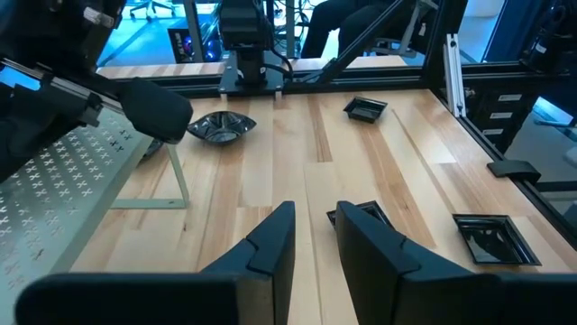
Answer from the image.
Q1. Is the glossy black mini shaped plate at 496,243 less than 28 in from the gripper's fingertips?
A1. Yes

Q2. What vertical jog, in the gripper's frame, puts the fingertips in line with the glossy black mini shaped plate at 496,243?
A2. Down: 5.0 in

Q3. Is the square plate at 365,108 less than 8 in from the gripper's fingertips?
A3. No

